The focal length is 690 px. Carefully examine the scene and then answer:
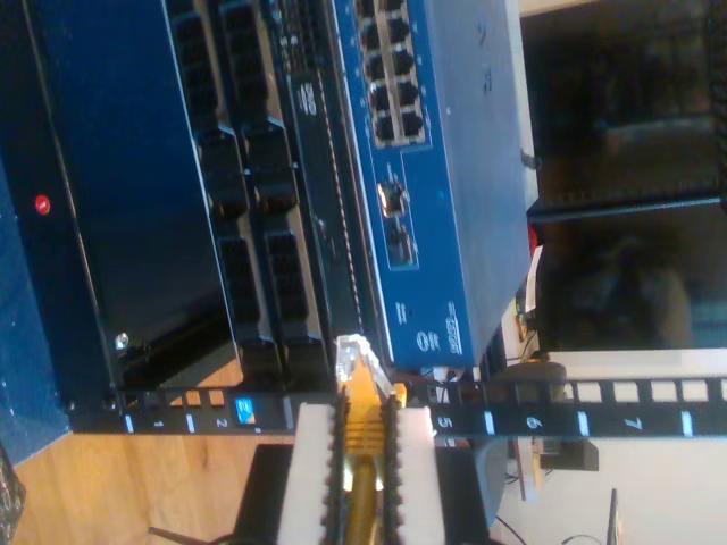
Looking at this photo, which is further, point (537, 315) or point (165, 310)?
point (537, 315)

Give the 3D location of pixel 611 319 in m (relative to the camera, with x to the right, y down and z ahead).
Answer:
(0.966, 0.200, 2.803)

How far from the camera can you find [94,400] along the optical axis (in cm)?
43.1

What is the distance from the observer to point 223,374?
54.4cm

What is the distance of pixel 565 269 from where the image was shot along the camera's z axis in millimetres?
2844

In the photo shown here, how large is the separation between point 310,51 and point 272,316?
0.443 feet

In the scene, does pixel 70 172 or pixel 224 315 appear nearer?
pixel 70 172

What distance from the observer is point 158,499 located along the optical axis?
62.98 inches

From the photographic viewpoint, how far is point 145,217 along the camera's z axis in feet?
1.737

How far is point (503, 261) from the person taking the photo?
438mm

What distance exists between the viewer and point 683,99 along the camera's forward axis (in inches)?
82.71

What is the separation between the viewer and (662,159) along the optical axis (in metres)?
2.155

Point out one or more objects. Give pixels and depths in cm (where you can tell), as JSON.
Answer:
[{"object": "black rack rail", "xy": [545, 421], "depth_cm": 33.7}, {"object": "blue metal network switch", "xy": [426, 172], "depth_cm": 33.4}, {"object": "thin yellow network cable", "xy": [364, 438]}]

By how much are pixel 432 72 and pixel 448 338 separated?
13.0cm

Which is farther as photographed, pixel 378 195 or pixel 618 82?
pixel 618 82

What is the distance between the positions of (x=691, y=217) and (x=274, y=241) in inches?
102.74

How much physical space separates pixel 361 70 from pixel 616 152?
203.4 centimetres

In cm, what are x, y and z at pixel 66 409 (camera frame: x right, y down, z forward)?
(-19.2, 8.8, 43.9)
